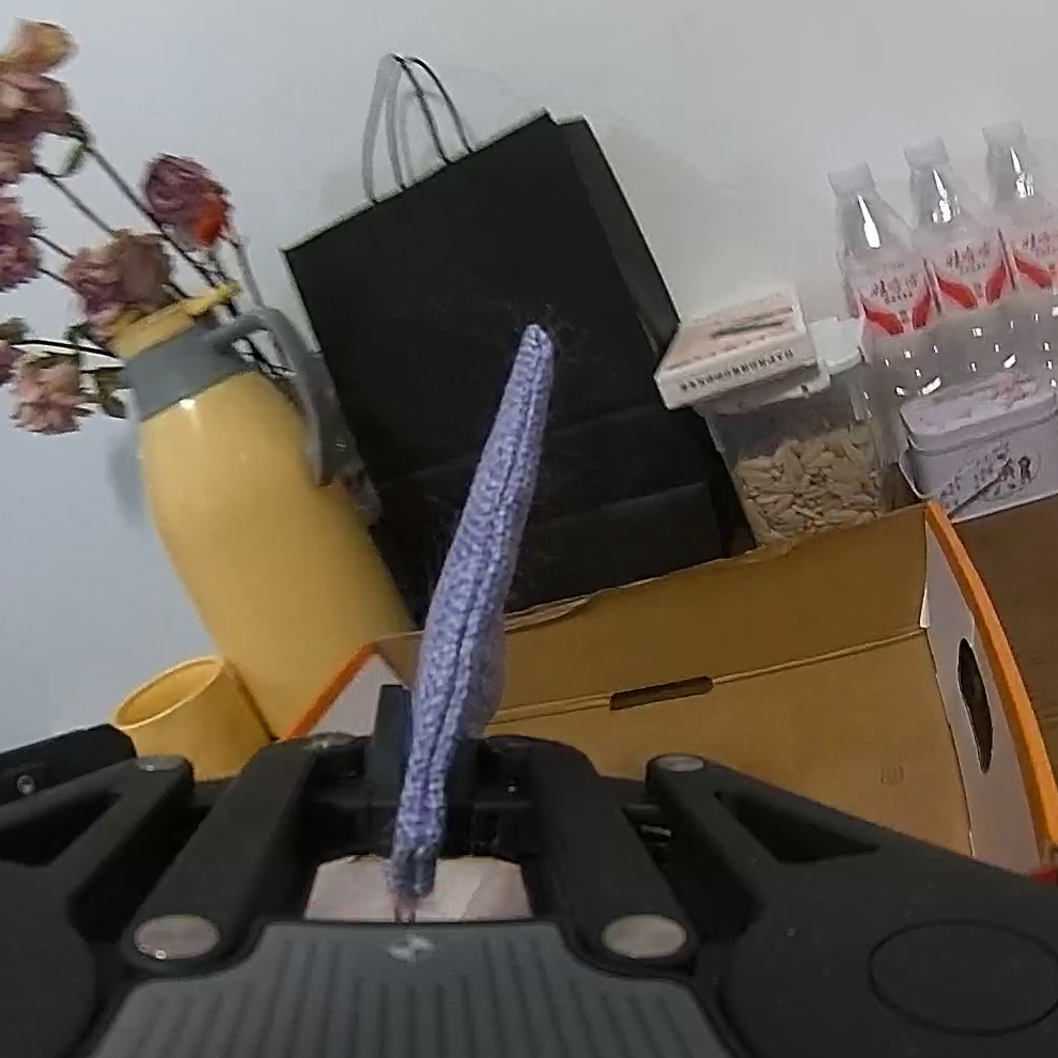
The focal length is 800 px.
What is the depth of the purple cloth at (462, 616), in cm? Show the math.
True span ≈ 1.0 cm
Endpoints: (429, 611), (503, 623)
Span in pixels = √((503 - 429)² + (623 - 611)²) = 75 px
Depth = focal length · true span / span in pixels = 800 · 1.0 / 75 = 10.7 cm
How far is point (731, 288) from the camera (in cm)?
55.0
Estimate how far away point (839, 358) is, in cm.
41.5
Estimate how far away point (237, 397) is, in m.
0.52
